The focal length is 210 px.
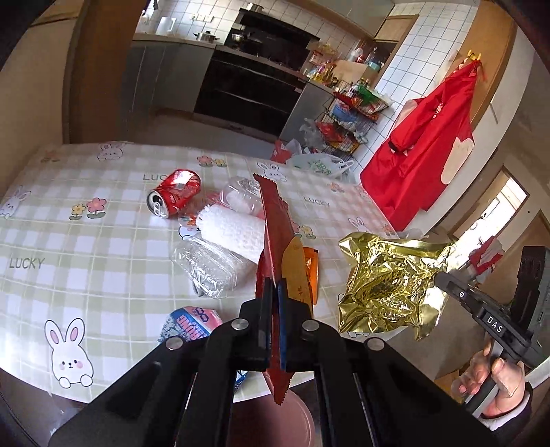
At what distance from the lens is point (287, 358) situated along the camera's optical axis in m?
0.064

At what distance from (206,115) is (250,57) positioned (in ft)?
2.331

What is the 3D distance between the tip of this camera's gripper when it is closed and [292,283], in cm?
1.4

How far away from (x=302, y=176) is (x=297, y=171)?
0.026 metres

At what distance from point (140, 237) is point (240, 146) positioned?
5.334 feet

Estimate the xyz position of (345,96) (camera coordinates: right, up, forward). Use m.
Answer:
(0.555, 1.011, 1.320)

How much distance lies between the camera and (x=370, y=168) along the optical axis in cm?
110.0

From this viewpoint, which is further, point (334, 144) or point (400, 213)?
point (334, 144)

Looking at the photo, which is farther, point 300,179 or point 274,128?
point 274,128

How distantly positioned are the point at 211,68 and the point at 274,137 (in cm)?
96.3

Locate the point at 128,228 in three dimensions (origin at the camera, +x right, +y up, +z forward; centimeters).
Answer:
(-24.1, 0.0, 29.3)

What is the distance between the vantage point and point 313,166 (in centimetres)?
137.0

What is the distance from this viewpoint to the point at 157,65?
1.006 meters

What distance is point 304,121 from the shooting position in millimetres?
1587

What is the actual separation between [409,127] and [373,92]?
2.291 ft

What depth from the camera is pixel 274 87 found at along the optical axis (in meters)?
1.648

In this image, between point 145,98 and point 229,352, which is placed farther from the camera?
point 145,98

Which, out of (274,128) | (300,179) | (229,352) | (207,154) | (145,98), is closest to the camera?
(229,352)

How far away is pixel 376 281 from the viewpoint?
0.211 meters

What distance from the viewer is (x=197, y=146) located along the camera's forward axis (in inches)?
58.06

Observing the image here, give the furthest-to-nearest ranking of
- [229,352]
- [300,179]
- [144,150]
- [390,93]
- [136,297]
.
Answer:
[390,93]
[300,179]
[144,150]
[136,297]
[229,352]

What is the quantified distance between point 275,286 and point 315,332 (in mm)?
42

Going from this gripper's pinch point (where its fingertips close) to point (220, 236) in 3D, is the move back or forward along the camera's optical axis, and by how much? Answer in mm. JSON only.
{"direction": "forward", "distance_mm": 131}

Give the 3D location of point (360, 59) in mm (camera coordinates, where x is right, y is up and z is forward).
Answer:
(845, 1643, 1431)

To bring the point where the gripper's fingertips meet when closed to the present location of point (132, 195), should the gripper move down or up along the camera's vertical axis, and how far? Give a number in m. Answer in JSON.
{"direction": "up", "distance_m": 0.098}

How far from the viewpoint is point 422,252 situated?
19.0 cm

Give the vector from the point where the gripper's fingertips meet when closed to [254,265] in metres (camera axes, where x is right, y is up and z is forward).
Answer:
(-0.029, -0.023, 0.192)
